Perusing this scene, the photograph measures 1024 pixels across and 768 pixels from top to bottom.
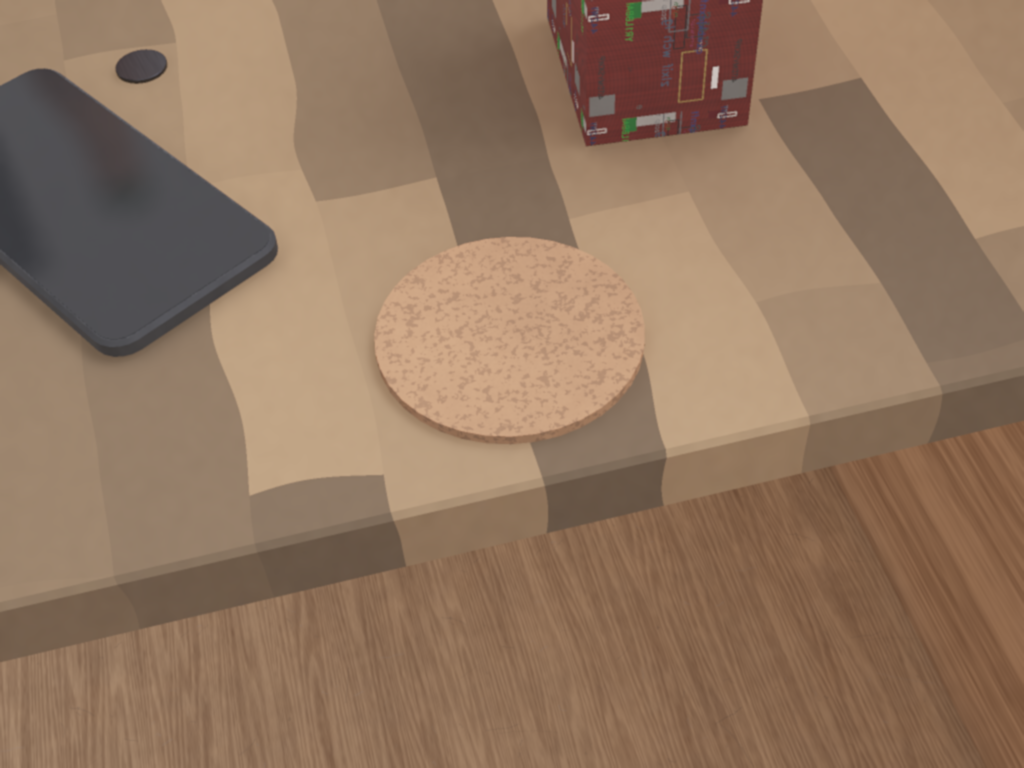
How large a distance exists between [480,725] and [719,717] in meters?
0.21

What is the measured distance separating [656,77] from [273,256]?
15.5cm

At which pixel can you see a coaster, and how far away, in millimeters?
(509, 340), 458 millimeters

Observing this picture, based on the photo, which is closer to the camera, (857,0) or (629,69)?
(629,69)

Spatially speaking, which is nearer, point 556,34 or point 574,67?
point 574,67

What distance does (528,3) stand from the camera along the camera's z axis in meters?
0.59

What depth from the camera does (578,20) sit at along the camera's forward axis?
0.50m

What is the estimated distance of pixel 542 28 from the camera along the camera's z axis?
0.58 m

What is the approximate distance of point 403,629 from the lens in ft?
4.18

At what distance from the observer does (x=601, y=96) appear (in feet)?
1.67

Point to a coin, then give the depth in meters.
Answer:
(141, 66), 0.567 meters

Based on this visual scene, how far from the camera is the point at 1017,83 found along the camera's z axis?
0.54m

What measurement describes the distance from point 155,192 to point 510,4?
18.1cm

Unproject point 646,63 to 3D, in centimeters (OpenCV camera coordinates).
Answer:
(4.9, -11.7, 50.1)

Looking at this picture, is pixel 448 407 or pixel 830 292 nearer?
pixel 448 407

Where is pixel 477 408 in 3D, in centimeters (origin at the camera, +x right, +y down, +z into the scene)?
(-1.1, 0.8, 43.9)

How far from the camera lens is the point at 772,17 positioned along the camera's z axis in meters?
0.58

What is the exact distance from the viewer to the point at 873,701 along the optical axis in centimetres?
121.1

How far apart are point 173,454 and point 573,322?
0.14m
